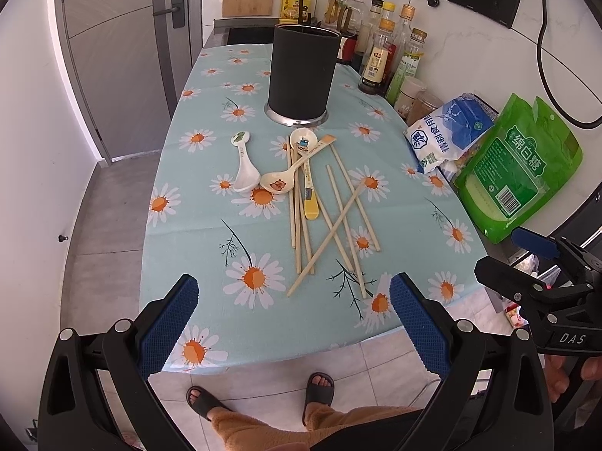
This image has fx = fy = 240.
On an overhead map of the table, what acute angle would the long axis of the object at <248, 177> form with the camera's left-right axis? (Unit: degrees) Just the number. 77
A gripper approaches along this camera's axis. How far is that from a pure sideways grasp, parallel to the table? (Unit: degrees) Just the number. 57
